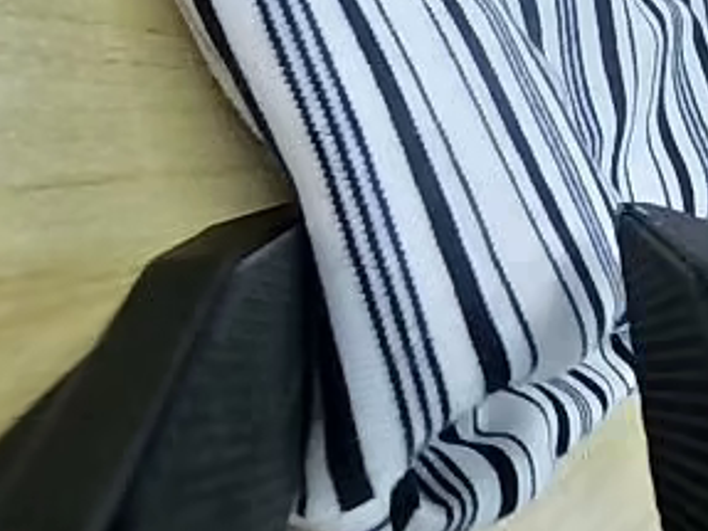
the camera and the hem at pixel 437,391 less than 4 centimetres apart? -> no
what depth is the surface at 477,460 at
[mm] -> The camera is separated from the surface at 477,460 by 109 millimetres.
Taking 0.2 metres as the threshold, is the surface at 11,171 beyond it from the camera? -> no
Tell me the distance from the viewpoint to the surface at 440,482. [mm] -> In camera coordinates, the surface at 440,482 has a depth of 105 millimetres.
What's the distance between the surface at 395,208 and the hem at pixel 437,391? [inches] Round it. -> Between the surface at 395,208 and the hem at pixel 437,391, the distance is 1 inch.
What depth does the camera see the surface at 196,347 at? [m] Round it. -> From where the picture was taken, the surface at 196,347 is about 0.07 metres away.
